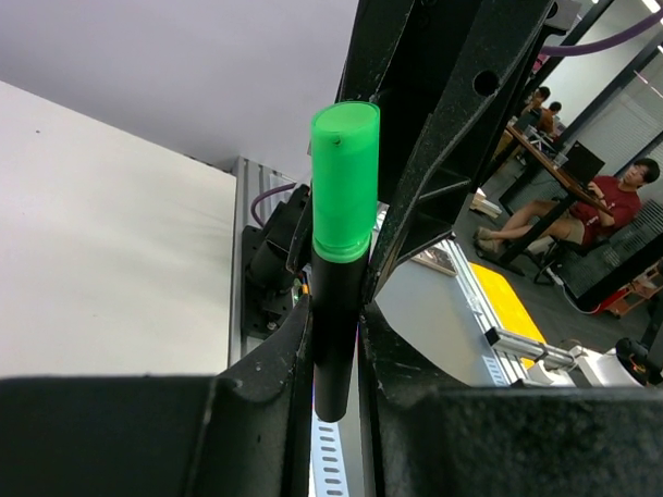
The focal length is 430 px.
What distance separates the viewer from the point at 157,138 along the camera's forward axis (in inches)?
29.42

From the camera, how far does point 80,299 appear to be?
42.4 centimetres

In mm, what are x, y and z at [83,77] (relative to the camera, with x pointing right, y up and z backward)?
(-386, 266, -664)

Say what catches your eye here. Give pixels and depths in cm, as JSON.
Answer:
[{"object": "upright black pen", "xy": [333, 368], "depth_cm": 13.8}]

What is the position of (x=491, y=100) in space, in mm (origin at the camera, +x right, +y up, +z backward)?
(52, 48, -137)

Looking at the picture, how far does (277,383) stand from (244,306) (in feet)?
1.51

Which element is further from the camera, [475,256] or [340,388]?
[475,256]

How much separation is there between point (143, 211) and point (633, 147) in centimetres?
498.3

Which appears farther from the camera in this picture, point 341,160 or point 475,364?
point 475,364

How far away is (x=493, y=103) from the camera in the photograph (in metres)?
0.15

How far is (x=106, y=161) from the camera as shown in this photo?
593 millimetres

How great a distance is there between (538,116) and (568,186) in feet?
4.33

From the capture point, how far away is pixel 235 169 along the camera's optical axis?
783mm

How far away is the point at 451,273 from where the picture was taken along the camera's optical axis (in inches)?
36.48

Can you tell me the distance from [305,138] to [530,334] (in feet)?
5.44

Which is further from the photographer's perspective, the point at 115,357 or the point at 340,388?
the point at 115,357

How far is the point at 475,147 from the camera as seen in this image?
163 mm

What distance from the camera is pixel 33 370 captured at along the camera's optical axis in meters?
0.36
